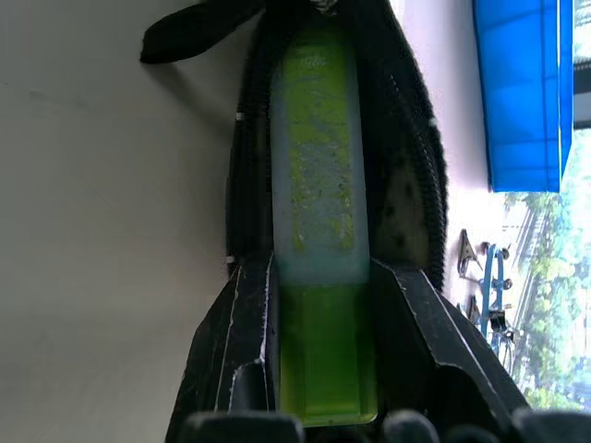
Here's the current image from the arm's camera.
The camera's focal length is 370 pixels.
From the lens, point (455, 309) is about 2.6 inches away.
From the lens, point (316, 113) is about 3.5 inches away.
From the lens, the highlighter near (318, 231) is about 3.4 inches away.
From the lens, the strap near (189, 32) is about 4.1 inches away.
From the lens, point (138, 63) is about 4.2 inches away.
